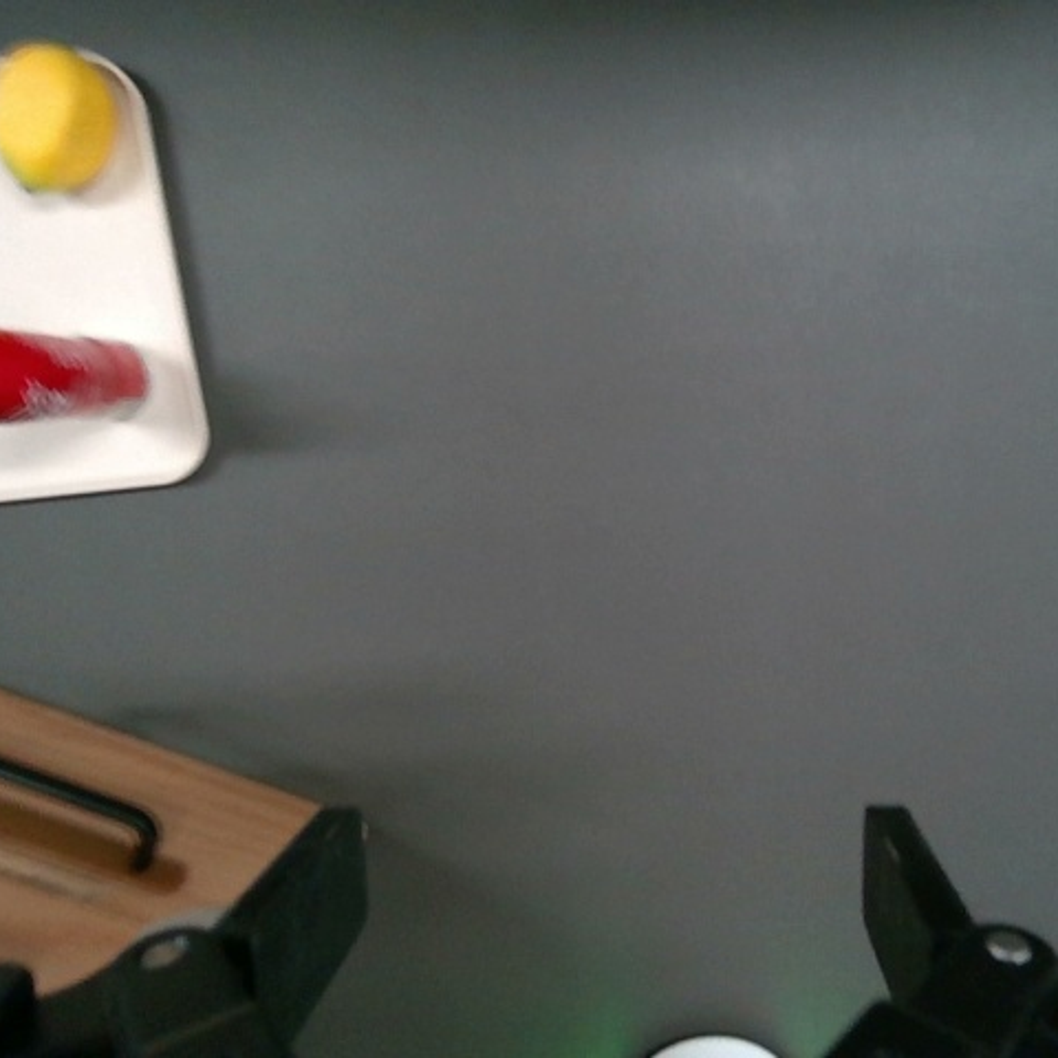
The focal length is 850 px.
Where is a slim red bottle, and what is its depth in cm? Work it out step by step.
Location: (45, 378)
Opposite edges: (46, 336), (46, 417)
Size in the image = 417 − 336 = 81 px
Actual size ≈ 4.4 cm
Depth = focal length × actual size / size in the image = 850 × 4.4 / 81 = 46.2 cm
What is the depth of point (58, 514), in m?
0.568
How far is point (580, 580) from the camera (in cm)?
59.5
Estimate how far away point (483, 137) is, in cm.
54.7
